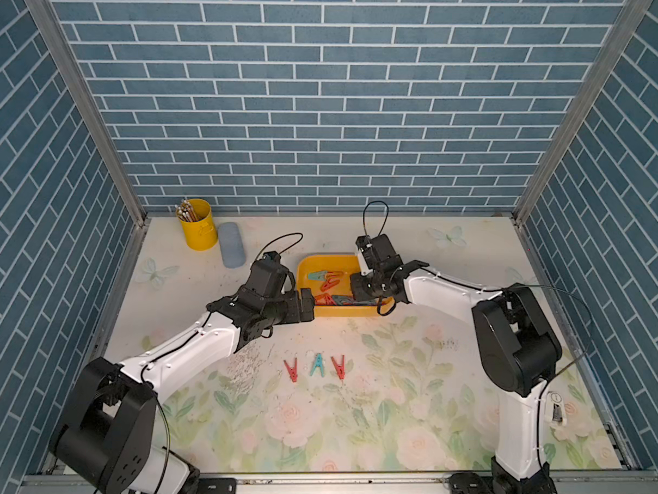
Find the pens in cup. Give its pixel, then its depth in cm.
(184, 211), 100.0 cm
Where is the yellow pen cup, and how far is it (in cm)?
(201, 233), 107.7 cm
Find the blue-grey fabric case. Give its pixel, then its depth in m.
(232, 248), 1.120 m
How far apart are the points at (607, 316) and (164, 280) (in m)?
1.086
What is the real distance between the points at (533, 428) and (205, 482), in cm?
58.8
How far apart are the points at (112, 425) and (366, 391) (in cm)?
57.8
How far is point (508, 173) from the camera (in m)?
1.161
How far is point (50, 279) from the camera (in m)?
0.847
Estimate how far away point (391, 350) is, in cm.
95.1
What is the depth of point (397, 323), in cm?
99.5
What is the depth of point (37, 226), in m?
0.809
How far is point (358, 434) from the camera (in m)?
0.833
